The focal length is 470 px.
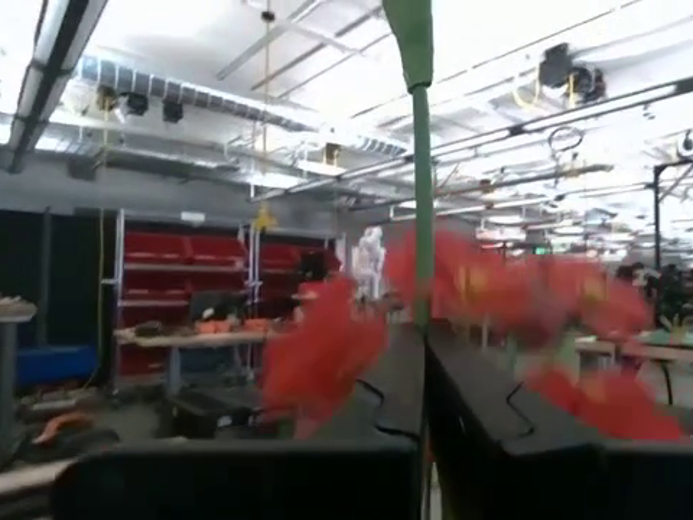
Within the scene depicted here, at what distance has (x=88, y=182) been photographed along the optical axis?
172.32 inches

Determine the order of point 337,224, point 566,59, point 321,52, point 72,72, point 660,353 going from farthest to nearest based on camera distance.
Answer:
point 337,224 → point 321,52 → point 566,59 → point 72,72 → point 660,353

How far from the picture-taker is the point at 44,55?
2.664m

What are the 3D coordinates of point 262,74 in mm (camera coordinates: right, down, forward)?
(-728, -1617, 4130)

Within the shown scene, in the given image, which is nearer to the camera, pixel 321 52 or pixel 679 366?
pixel 679 366

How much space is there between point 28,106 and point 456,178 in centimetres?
356.1

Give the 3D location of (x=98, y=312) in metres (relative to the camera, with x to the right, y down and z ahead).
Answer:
(-1.972, 0.422, 3.864)

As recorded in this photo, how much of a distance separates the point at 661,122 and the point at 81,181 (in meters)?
4.978

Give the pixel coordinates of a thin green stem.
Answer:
(419, 188)

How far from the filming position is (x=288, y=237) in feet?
15.464

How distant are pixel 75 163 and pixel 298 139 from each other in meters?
2.067

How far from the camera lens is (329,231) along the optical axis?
506.5 cm

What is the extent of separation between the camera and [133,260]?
12.953 feet

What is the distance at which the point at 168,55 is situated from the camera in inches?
148.93

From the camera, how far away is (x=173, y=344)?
119.00 inches

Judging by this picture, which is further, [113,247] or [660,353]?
[113,247]

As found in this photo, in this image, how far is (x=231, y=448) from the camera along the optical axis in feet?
0.116

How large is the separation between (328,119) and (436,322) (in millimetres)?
4749
